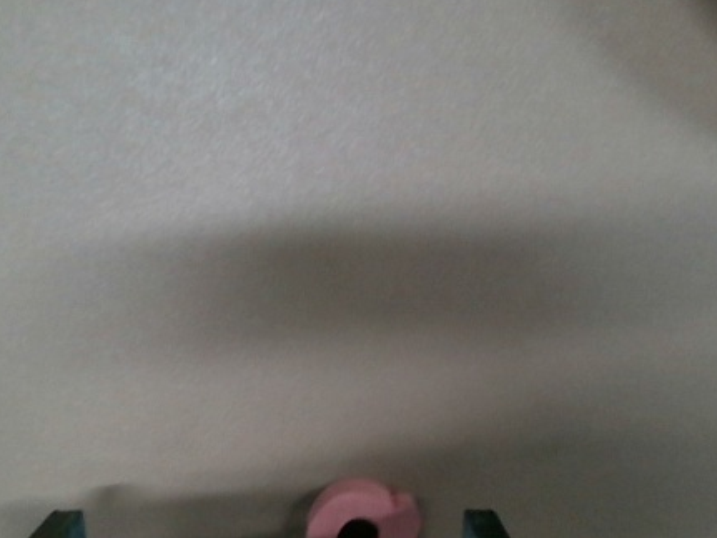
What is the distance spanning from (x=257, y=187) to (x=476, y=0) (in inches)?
2.56

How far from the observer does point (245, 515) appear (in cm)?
15.9

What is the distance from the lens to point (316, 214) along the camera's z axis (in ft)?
0.50

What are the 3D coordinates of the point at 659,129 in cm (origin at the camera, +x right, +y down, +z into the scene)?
(6.9, -3.2, 15.3)

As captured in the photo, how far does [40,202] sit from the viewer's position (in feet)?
0.48

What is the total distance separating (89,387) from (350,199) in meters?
0.08

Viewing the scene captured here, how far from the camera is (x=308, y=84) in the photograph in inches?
5.81

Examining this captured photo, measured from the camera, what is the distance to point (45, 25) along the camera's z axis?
143mm

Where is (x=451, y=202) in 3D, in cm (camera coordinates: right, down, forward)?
(2.1, -1.5, 15.3)

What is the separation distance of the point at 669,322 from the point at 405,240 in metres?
0.07

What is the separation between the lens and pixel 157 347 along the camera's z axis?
0.501ft

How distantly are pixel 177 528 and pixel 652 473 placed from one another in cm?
11.9

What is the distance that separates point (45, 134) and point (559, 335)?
130 mm

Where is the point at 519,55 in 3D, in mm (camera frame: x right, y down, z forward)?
(36, -48, 150)

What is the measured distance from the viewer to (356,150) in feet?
0.49

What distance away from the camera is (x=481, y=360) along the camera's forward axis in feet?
0.52

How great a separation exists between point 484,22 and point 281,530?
0.429 ft

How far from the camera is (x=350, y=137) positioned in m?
0.15
